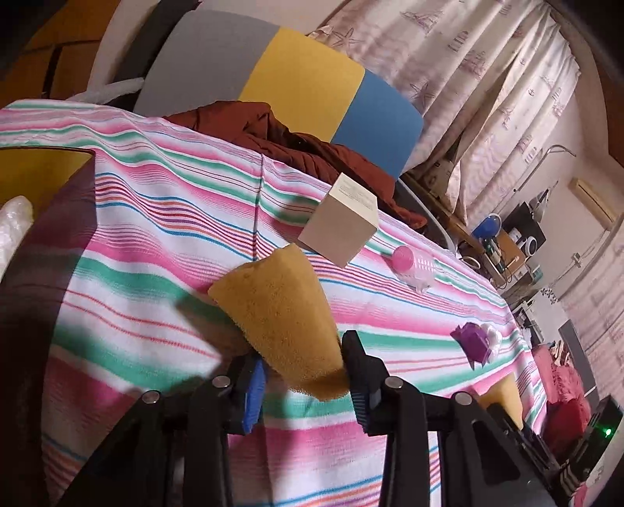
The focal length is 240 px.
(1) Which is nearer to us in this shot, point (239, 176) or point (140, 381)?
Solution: point (140, 381)
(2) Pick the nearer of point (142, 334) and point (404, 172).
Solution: point (142, 334)
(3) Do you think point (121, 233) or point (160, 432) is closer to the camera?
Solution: point (160, 432)
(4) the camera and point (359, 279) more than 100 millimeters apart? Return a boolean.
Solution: true
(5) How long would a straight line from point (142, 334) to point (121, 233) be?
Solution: 71 millimeters
